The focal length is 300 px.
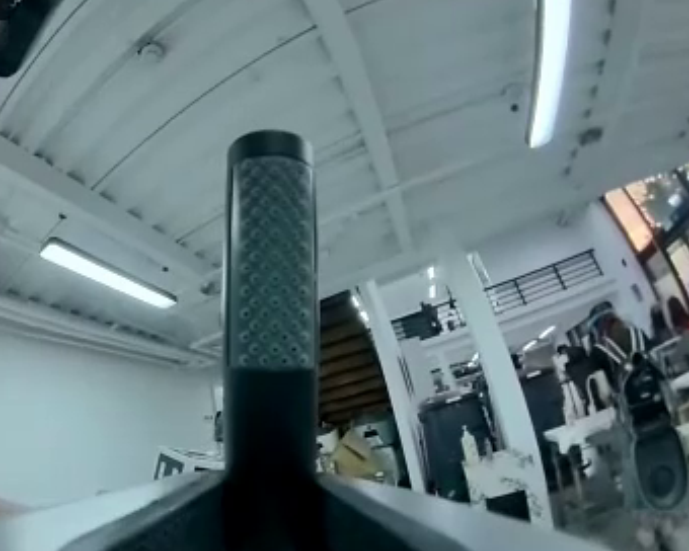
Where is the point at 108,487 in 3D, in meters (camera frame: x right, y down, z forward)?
(-2.183, 2.003, 1.895)

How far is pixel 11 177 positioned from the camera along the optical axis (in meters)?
0.982

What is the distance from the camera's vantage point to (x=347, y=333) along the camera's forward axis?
3.754 meters

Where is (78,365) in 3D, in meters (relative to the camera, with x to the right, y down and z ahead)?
(-2.605, 0.826, 2.190)

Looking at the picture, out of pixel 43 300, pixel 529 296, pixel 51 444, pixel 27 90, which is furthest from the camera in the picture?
pixel 529 296

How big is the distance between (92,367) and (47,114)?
2511mm

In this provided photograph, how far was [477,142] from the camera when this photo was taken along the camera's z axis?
2.229m

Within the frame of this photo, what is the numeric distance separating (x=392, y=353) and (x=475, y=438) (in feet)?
3.840

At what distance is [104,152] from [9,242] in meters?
1.022

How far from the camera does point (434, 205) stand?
2762 millimetres

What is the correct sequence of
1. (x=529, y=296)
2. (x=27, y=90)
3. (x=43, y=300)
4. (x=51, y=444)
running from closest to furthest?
(x=27, y=90)
(x=51, y=444)
(x=43, y=300)
(x=529, y=296)

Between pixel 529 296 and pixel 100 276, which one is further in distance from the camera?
pixel 529 296

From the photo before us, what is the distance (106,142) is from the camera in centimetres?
129.8

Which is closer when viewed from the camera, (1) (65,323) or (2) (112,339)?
(1) (65,323)

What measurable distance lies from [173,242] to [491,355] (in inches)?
104.62

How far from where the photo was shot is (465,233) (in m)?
2.945

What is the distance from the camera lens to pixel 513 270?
7.652 metres

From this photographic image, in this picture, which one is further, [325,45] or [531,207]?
[531,207]

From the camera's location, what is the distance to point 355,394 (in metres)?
4.242

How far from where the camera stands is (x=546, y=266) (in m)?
7.258

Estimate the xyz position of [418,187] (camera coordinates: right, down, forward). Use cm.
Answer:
(59.6, -70.2, 249.7)

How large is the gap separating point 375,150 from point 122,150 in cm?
148.7

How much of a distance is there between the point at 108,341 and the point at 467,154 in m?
3.565
